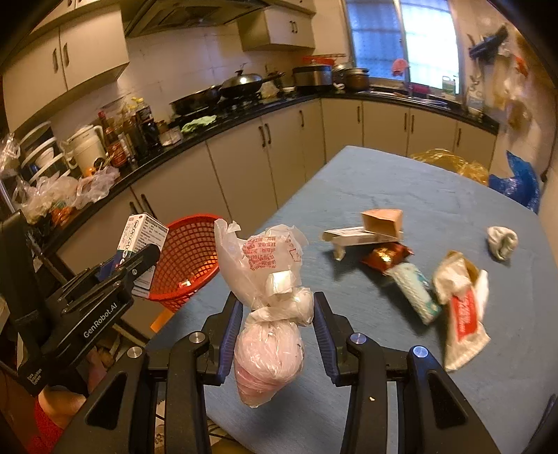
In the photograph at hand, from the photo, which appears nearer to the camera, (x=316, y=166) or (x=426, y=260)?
(x=426, y=260)

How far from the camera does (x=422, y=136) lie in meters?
1.129

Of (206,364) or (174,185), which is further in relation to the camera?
(174,185)

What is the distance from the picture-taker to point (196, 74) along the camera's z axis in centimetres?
108.2

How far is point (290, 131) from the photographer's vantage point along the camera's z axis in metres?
1.304

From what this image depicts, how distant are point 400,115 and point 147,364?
5.641ft

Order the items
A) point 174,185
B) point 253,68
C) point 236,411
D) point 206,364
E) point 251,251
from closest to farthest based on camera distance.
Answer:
1. point 206,364
2. point 251,251
3. point 236,411
4. point 174,185
5. point 253,68

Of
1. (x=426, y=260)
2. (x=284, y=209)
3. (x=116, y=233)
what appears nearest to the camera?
(x=426, y=260)

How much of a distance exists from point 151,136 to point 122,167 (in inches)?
7.75

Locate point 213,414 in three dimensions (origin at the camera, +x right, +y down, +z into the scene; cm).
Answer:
(-6.4, 18.1, 16.2)

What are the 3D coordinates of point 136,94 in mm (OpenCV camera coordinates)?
(-815, -859, 838)

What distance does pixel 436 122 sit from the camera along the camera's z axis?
989mm

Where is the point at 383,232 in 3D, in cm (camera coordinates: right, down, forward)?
(13.7, -1.1, 24.3)

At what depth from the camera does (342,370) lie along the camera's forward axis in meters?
0.063

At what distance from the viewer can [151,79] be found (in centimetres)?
85.8

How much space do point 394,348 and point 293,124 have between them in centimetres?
142.8

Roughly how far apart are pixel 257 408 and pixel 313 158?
174.3 cm

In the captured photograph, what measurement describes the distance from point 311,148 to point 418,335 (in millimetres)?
1639

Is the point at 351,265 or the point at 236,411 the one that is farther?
the point at 351,265

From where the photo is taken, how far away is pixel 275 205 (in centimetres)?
145.3

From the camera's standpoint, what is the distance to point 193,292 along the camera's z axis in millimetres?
292

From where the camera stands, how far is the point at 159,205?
2.544 ft

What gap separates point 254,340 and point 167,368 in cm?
4.3
